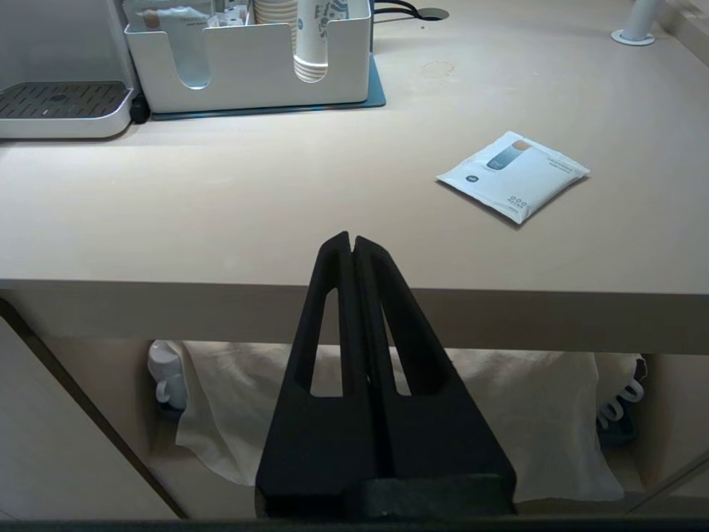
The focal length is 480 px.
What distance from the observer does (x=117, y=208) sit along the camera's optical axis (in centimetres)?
47.4

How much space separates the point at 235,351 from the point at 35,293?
341 mm

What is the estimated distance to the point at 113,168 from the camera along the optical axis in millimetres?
522

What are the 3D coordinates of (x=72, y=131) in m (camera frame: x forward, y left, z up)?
(0.549, 0.338, 0.162)

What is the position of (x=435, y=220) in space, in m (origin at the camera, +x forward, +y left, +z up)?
(0.468, -0.075, 0.043)

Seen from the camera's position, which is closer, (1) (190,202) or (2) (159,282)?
(2) (159,282)

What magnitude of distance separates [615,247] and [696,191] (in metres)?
0.13

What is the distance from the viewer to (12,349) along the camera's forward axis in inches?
19.00

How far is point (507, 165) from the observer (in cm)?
52.2

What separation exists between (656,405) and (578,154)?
447 mm

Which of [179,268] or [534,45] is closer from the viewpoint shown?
[179,268]

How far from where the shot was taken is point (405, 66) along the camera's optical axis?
69.1 cm

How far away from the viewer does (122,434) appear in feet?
2.26

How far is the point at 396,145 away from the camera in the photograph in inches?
21.86

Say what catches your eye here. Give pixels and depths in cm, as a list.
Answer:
- counter (206, 214): 47.0 cm
- white sachet (513, 176): 50.8 cm

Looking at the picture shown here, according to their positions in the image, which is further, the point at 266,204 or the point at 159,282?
the point at 266,204

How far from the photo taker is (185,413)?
30.30 inches

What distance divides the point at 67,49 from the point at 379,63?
0.41 meters
